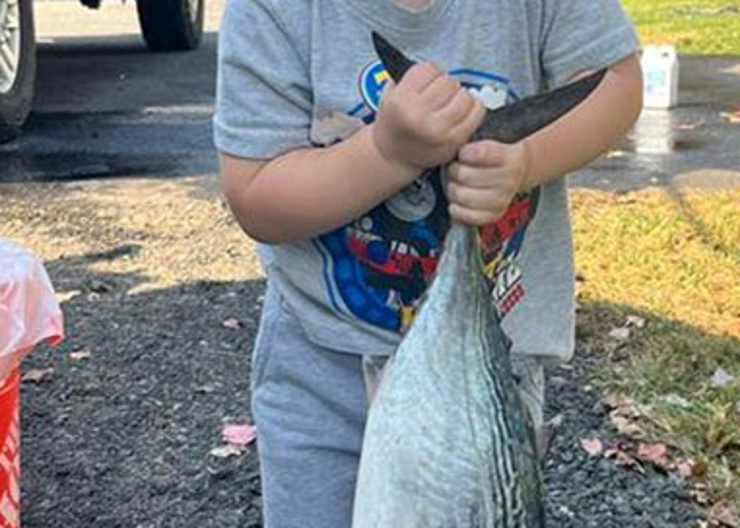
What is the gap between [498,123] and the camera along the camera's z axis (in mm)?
1368

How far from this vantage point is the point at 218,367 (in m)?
3.66

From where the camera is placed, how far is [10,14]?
20.1 ft

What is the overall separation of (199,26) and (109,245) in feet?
21.5

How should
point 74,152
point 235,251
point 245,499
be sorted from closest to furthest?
point 245,499 < point 235,251 < point 74,152

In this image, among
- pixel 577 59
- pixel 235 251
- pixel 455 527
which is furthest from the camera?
pixel 235 251

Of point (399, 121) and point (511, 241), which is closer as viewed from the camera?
point (399, 121)

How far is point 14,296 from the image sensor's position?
2.37m

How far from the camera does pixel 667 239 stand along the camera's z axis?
4724mm

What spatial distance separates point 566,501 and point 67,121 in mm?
5244

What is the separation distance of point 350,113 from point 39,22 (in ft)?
43.3

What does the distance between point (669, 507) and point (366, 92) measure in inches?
58.7

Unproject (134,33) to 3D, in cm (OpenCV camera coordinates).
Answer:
(-219, -215, 1306)

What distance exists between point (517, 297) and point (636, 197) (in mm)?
3749

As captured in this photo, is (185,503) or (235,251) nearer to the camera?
(185,503)

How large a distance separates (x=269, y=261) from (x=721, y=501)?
1428 millimetres

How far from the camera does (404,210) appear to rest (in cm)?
170

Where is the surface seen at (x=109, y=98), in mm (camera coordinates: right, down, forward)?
(-1579, -1009, 8493)

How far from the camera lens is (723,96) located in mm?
8628

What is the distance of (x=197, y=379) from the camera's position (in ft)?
11.8

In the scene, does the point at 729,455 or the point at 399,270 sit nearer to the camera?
the point at 399,270

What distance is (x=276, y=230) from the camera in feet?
5.39

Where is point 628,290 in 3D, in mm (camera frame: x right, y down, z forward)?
(788, 80, 4162)
